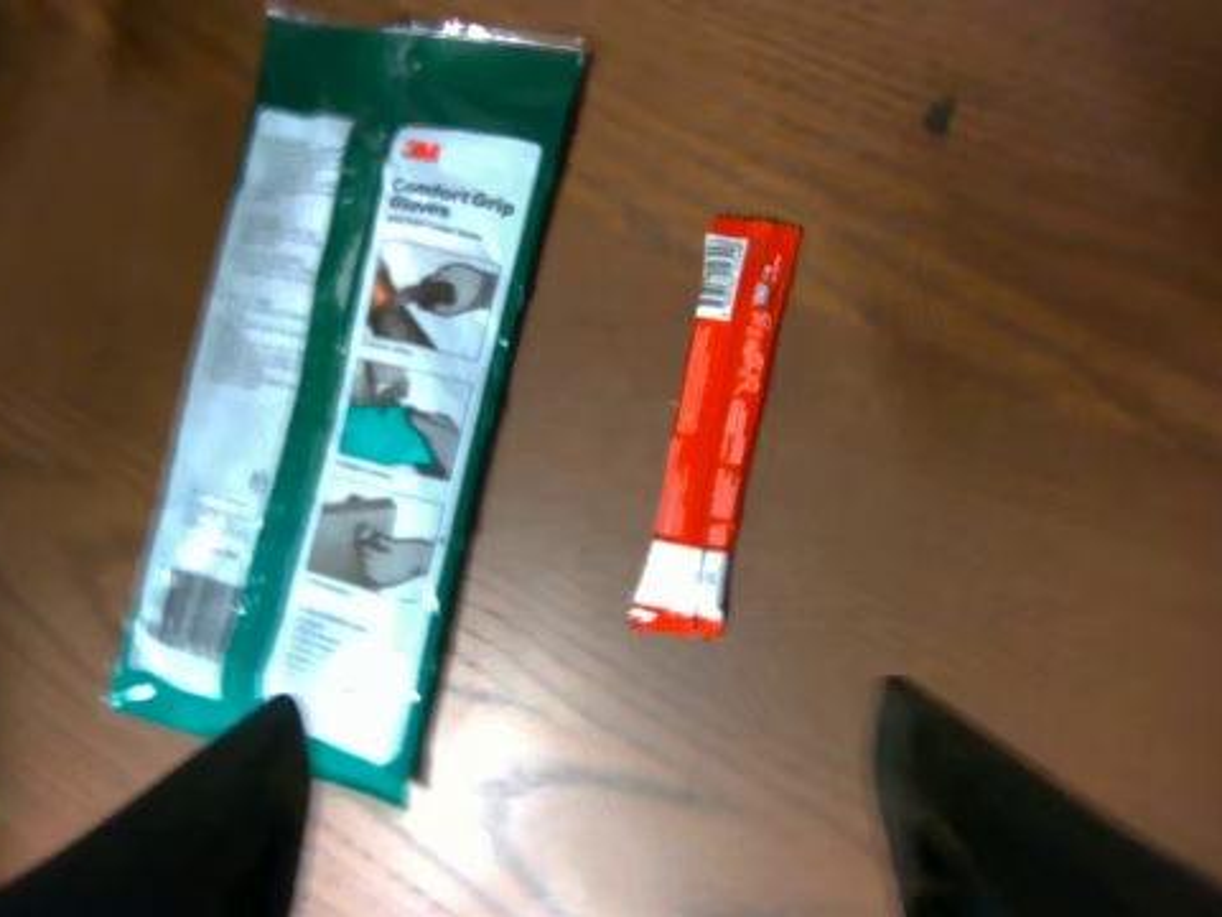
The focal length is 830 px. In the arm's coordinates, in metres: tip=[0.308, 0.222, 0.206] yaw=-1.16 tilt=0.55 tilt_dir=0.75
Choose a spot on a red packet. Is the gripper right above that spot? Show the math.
Red packet: pixel (678, 602)
Going straight down, the gripper lands at: (694, 601)
Offset right in the picture ~ -0.006 m
Offset up in the picture ~ -0.001 m
Picture right, in the arm's axes = (cos(yaw), sin(yaw)) = (cos(-1.16), sin(-1.16)) = (0.399, -0.917)
Picture up, in the arm's axes = (-sin(yaw), cos(yaw)) = (0.917, 0.399)
Move = offset right * picture right + offset up * picture up = -0.006 * (0.399, -0.917) + (-0.001) * (0.917, 0.399) = (-0.003, 0.005) m
Target = tip + move = (0.308, 0.222) + (-0.003, 0.005) = (0.305, 0.227) m
Distance to move = sqrt((-0.003)**2 + 0.005**2) = 0.006 m
Lined up (within 0.02 m)? 0.006 < 0.02, so yes
